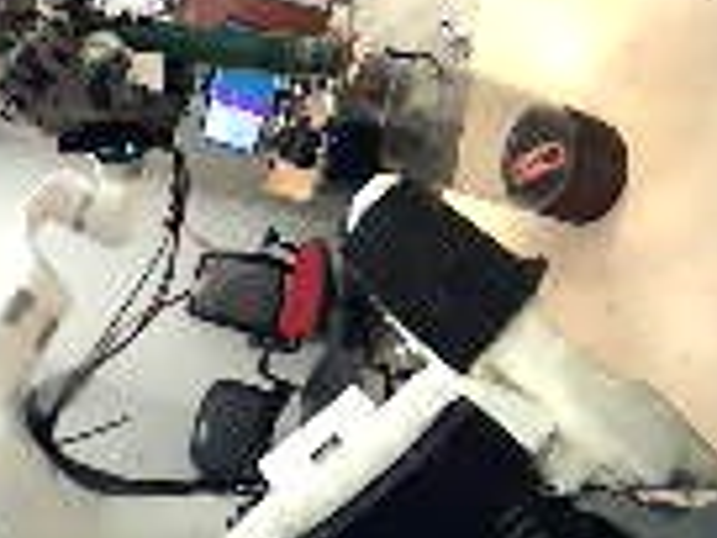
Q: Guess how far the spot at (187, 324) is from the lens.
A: The spot at (187, 324) sits about 2.20 m away.
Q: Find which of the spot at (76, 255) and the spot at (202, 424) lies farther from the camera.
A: The farther one is the spot at (76, 255).
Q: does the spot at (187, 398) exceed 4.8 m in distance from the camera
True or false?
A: False
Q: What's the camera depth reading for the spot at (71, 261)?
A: Looks like 1.99 m.
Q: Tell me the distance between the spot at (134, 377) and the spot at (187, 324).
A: They're about 0.43 m apart.
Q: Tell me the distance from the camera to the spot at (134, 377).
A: It's roughly 1.89 m from the lens.
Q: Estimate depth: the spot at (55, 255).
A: 1.95 m.
